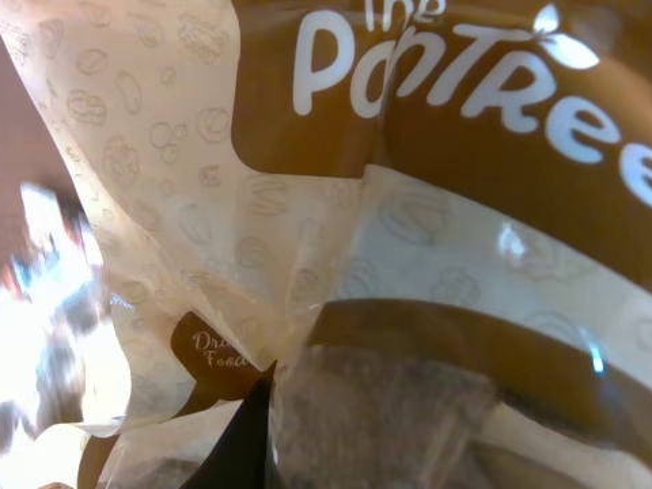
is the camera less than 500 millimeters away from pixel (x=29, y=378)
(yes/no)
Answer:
Yes
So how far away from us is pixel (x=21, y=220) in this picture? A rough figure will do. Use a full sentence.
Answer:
In camera coordinates, pixel (x=21, y=220) has a depth of 306 millimeters.
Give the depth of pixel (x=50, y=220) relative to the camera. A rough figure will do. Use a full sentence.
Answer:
The range from the camera to pixel (x=50, y=220) is 307 millimeters.
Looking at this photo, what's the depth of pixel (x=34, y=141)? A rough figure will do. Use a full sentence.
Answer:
The camera is separated from pixel (x=34, y=141) by 312 millimeters.
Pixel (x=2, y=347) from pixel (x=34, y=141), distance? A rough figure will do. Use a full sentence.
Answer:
As the crow flies, pixel (x=2, y=347) to pixel (x=34, y=141) is 147 millimeters.
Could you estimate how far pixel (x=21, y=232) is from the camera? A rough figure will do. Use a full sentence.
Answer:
Relative to the camera, pixel (x=21, y=232) sits at a depth of 306 millimeters.
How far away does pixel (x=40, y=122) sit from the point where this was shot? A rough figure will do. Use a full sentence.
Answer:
The range from the camera to pixel (x=40, y=122) is 313 millimeters.
